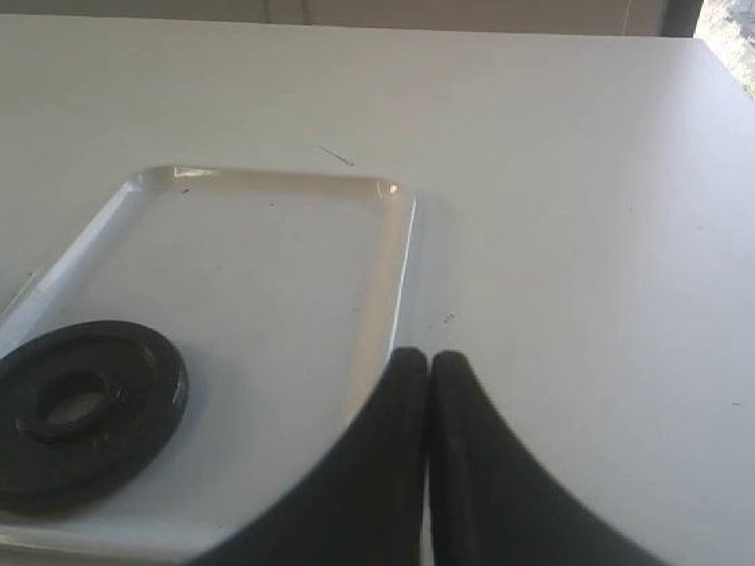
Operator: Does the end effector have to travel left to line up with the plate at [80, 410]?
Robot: yes
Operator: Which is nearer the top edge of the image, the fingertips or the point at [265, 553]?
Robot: the fingertips
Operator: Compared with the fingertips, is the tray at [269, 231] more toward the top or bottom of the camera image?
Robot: top
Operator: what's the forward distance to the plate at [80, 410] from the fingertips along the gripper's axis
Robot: 6.0in
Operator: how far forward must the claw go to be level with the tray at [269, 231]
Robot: 11.0in
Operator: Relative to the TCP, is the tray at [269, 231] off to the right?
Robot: no
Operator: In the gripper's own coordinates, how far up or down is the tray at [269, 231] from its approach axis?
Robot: down 3.1in
